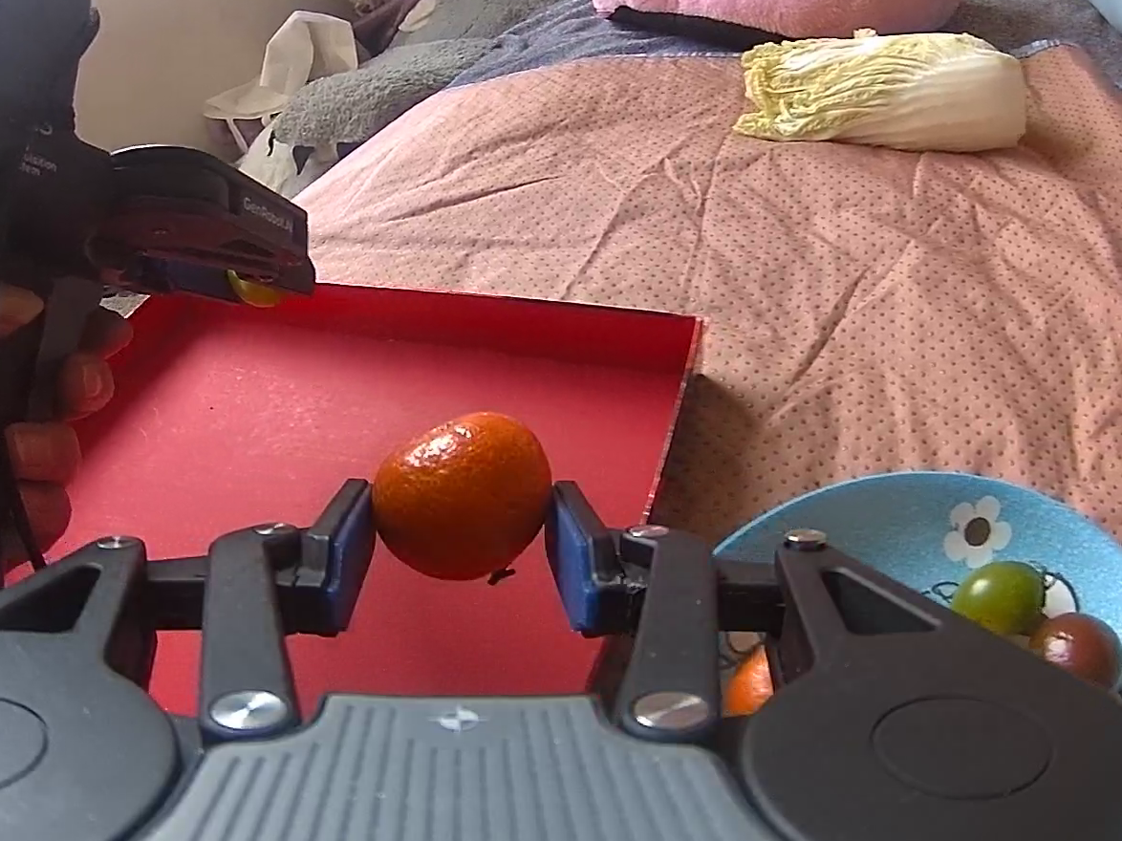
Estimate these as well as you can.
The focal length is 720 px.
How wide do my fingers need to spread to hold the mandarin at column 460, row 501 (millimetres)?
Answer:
34 millimetres
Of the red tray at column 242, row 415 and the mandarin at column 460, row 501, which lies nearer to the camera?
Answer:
the mandarin
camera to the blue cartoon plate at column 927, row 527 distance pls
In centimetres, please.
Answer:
21.2 centimetres
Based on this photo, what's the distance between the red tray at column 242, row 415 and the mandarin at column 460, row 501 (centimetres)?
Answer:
27.0 centimetres
